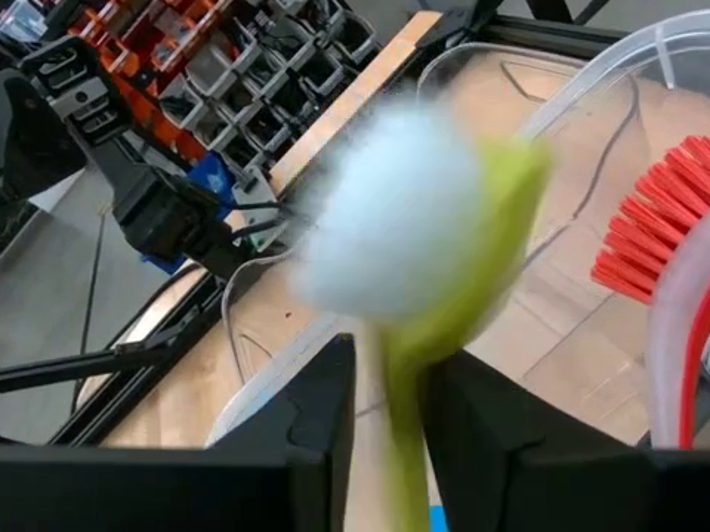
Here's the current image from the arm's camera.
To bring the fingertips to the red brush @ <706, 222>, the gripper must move 4.6 in right, 0.5 in up and 2.5 in forward.
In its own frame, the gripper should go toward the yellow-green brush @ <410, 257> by 0.1 in right and 1.2 in up.
